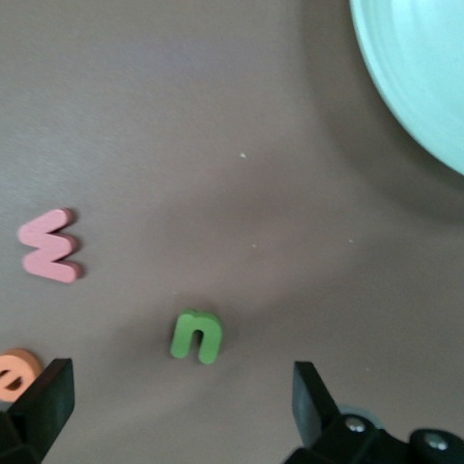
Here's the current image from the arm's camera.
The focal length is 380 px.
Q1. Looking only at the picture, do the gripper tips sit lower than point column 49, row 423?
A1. No.

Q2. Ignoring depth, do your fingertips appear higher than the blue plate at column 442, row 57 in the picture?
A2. No.

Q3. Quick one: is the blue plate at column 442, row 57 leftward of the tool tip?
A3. No.

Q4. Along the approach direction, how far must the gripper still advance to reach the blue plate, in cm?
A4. Approx. 1.9 cm.

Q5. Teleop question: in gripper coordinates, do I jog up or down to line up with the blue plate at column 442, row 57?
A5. Up.

